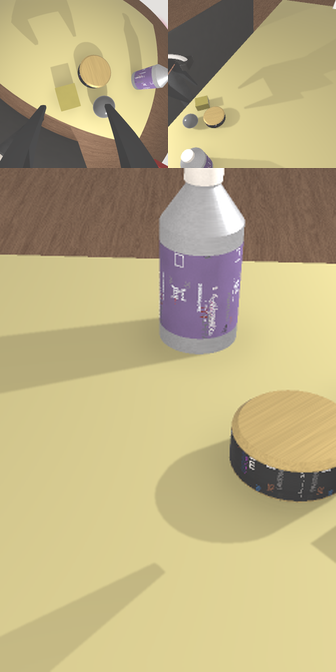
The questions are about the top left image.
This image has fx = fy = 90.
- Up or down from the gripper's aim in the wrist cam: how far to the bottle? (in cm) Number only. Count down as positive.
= -2.5
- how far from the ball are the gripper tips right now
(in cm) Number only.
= 8.2
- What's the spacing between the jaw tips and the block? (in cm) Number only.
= 6.5
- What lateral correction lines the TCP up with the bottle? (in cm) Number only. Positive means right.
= 20.7
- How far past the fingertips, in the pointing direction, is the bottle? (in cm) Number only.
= 5.8
